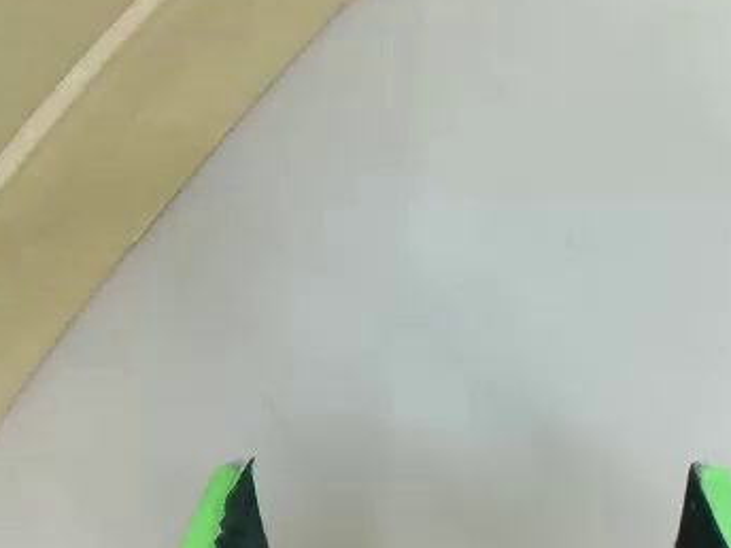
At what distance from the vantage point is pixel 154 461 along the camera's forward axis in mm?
247

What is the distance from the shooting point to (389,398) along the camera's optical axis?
252 millimetres

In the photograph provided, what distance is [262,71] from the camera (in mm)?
247

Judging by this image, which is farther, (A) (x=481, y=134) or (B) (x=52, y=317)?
(A) (x=481, y=134)

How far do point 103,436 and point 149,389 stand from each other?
0.023 m

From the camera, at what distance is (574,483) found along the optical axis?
0.816ft

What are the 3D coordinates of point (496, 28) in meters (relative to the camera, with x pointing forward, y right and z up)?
(0.271, 0.047, 0.091)

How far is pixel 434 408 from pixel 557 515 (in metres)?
0.056

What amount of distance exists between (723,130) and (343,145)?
144 millimetres

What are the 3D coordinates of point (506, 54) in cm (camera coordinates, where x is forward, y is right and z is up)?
(27.0, 5.1, 8.0)

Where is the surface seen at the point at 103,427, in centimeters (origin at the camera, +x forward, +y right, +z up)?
(24.8, -9.0, -5.2)

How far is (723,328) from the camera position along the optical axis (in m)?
0.257

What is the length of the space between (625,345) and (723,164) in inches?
3.17

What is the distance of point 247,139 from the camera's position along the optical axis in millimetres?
263

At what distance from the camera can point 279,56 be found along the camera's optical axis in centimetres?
24.9

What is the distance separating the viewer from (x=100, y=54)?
158mm

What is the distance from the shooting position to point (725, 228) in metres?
0.263

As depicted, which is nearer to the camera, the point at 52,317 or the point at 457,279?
the point at 52,317

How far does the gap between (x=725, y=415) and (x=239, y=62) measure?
20.5cm

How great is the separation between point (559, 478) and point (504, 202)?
0.097 meters
